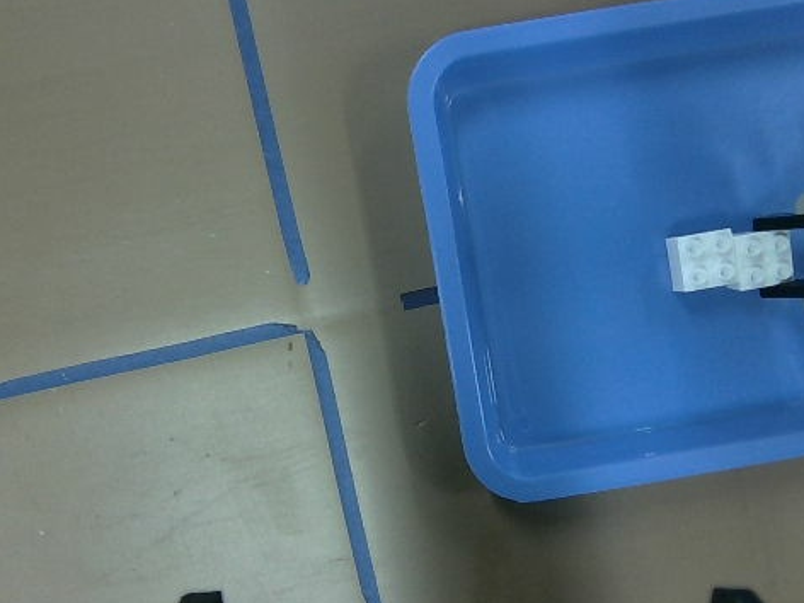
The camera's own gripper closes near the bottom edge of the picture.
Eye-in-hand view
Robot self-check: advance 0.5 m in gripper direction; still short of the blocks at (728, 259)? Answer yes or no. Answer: no
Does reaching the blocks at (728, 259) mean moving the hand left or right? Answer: right
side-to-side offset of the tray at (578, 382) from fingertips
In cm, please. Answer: right by 8.7 cm
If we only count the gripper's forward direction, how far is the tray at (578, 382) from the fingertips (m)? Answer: 0.316 m
